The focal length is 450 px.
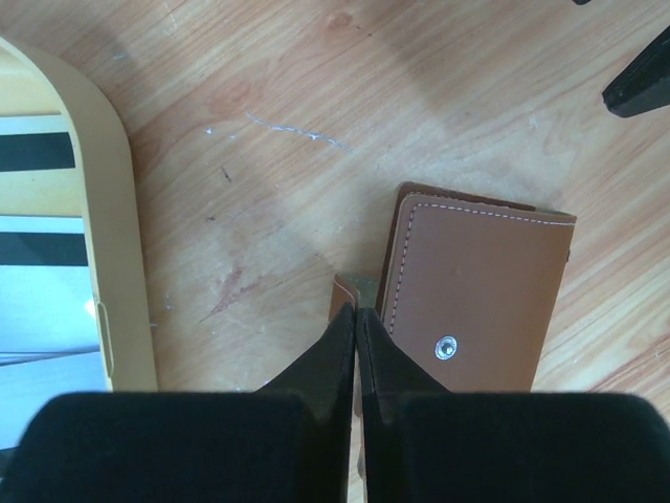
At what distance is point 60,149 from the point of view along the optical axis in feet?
0.555

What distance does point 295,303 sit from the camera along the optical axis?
0.191 m

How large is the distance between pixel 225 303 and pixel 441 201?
0.323 ft

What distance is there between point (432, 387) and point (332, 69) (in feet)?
0.431

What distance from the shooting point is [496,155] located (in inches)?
7.05

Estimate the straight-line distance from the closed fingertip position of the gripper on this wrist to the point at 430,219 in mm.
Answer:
39

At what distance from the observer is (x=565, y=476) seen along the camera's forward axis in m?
0.029

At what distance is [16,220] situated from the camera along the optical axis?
174mm

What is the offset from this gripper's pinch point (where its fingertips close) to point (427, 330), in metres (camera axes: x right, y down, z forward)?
(0.025, 0.008, 0.010)

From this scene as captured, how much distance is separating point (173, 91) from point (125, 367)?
0.332ft

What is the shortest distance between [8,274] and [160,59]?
100 mm

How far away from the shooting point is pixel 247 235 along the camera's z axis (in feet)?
0.606

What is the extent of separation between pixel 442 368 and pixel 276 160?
0.332ft

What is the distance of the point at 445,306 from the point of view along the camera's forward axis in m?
0.158

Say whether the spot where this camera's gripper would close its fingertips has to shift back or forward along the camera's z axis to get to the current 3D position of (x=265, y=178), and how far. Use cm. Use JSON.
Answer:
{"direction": "forward", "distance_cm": 3.1}

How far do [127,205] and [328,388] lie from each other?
4.61 inches

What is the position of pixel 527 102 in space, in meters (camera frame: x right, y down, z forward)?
(0.076, -0.059, 0.175)

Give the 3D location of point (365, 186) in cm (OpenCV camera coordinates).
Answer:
(1.3, -2.6, 18.1)

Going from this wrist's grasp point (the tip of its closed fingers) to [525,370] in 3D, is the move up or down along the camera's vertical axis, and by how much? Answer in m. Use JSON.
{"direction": "down", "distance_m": 0.027}

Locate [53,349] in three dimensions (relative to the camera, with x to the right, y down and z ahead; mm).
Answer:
(-111, 39, 184)

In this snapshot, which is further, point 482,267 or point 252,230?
point 252,230

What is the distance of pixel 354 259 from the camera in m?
0.187

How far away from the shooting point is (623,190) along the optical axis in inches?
7.18

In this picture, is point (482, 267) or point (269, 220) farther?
point (269, 220)
